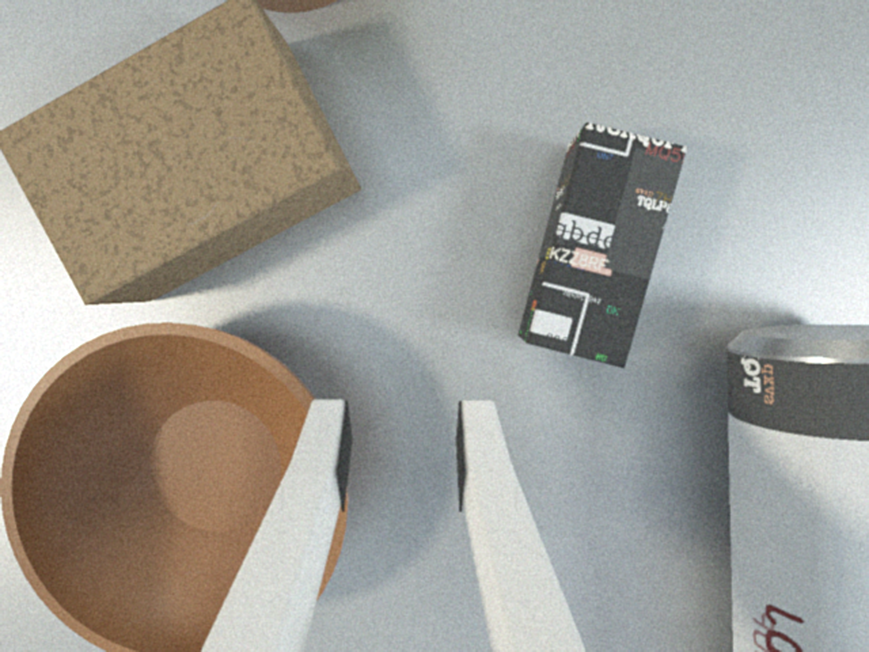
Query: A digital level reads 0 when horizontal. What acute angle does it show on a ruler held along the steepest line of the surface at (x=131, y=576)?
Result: about 48 degrees
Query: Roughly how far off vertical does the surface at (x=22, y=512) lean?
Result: about 10 degrees
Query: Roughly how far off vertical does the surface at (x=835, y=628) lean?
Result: about 58 degrees
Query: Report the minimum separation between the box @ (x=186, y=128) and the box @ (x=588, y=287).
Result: about 6.1 cm
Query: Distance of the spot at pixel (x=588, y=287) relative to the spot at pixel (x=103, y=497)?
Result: about 16.8 cm
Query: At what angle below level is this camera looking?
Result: about 85 degrees
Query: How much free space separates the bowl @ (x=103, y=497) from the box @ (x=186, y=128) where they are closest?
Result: about 0.8 cm
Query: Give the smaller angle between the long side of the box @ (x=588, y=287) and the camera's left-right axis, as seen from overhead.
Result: about 76 degrees
